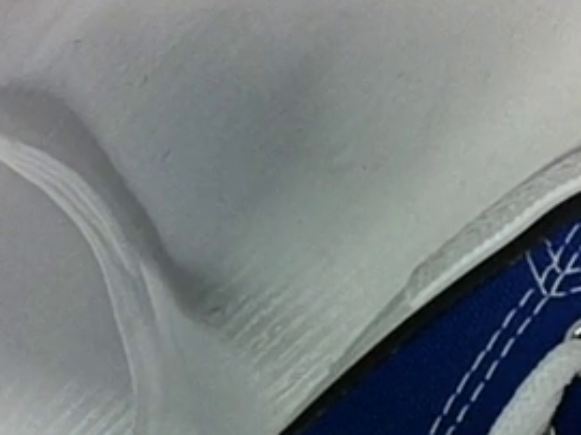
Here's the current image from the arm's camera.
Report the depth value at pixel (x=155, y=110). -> 17.3cm
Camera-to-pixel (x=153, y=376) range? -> 16.7cm
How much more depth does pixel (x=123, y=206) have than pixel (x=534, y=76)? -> 3.1cm
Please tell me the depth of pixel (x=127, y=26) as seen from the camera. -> 17.9cm
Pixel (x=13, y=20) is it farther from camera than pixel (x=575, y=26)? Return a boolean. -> True
